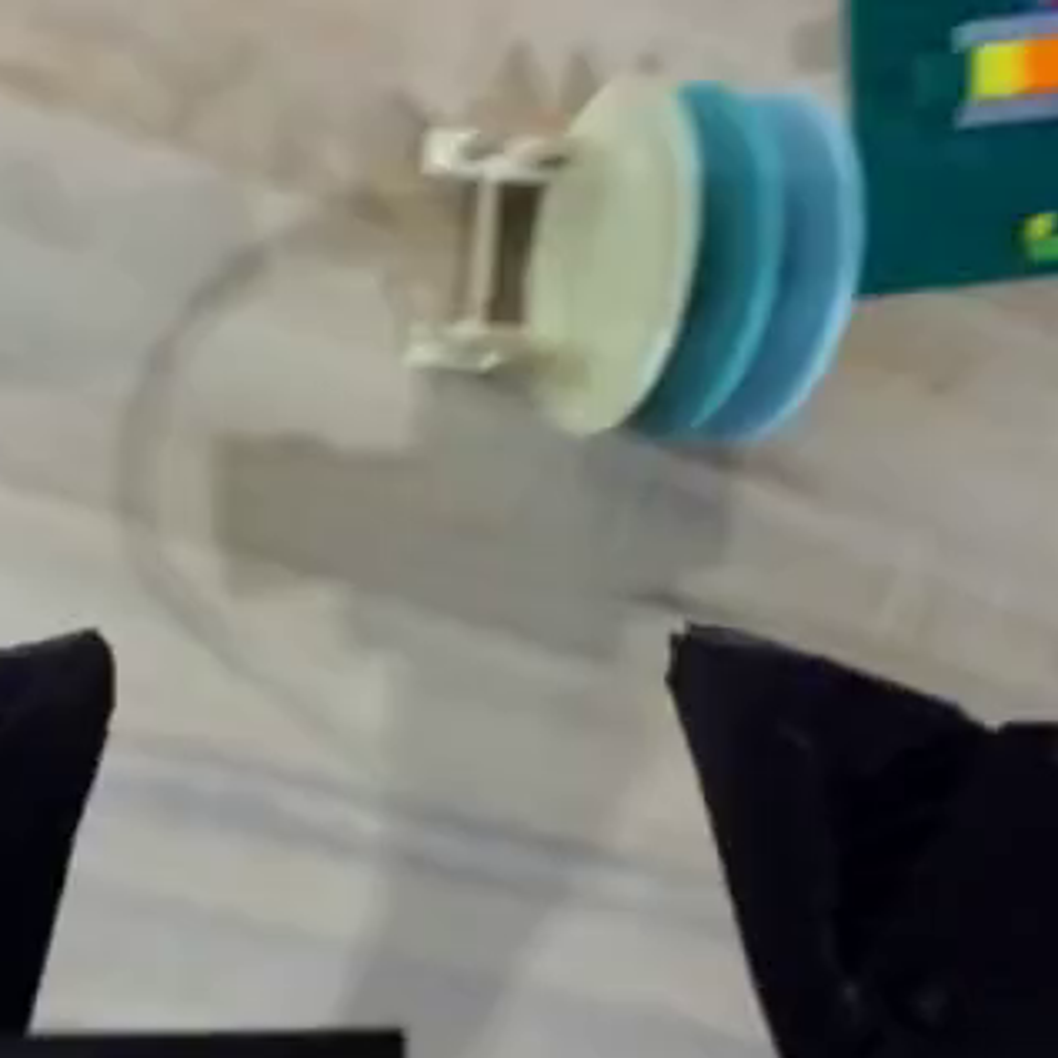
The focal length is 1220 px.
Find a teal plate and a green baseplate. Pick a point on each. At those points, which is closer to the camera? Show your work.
Teal plate: at (745, 195), depth ≈ 35.1 cm
Green baseplate: at (959, 181), depth ≈ 46.4 cm
Depths: 35.1 < 46.4
Closer to the camera: teal plate
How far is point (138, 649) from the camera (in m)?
0.475
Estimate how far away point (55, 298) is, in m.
0.441
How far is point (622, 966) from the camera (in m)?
0.533
